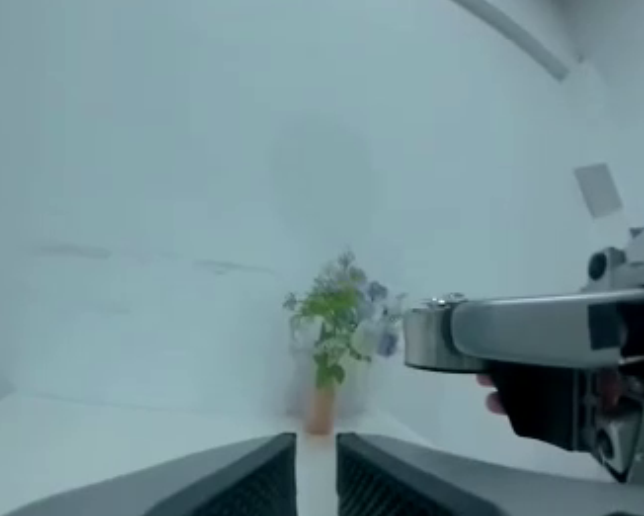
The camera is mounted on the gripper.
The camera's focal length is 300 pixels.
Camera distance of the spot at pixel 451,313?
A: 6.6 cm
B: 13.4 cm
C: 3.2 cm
B

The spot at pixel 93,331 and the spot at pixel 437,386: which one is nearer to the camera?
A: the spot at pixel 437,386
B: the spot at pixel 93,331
B

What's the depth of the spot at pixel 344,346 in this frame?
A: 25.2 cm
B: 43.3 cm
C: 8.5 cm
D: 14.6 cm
B

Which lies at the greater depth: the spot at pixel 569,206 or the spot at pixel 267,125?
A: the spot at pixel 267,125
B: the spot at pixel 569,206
B

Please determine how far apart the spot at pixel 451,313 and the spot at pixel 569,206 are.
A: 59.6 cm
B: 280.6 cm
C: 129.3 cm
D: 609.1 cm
C

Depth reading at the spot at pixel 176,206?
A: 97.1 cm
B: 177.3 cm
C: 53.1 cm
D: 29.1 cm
C

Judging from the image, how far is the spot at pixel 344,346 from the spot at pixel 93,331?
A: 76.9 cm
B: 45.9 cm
B

